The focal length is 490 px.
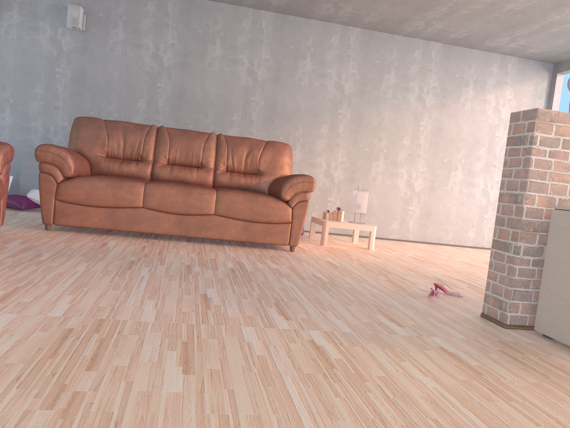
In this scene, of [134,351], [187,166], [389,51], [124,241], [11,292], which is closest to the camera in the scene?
[134,351]

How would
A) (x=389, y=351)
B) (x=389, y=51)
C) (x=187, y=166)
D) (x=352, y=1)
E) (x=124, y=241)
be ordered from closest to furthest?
(x=389, y=351) → (x=124, y=241) → (x=187, y=166) → (x=352, y=1) → (x=389, y=51)

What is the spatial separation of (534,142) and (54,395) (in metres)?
2.21

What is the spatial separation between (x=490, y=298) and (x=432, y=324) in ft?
1.42

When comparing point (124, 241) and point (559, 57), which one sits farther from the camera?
point (559, 57)

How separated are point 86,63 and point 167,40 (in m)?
0.91

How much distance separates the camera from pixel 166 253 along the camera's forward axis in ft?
11.0

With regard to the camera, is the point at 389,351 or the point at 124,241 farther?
the point at 124,241

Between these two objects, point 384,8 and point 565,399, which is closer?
point 565,399

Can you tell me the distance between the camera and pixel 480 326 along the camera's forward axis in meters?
2.35

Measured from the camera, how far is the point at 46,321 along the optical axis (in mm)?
1725

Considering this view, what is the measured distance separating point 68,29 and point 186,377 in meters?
4.88

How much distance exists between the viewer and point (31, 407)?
1138 millimetres

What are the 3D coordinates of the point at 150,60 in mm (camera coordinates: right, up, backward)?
(-1482, 1684, -5421)

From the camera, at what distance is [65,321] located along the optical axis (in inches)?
69.0

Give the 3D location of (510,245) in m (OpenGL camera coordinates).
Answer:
(1.10, -0.15, -2.40)

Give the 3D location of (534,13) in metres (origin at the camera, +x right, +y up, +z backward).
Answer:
(2.43, 1.95, -4.80)

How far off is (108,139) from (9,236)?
1395 millimetres

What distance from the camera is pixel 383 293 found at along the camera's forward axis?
2.86 metres

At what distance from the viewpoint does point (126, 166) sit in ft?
14.3

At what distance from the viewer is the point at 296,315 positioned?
2.18 meters

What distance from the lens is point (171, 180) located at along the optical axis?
445 centimetres

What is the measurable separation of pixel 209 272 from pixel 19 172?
347 cm
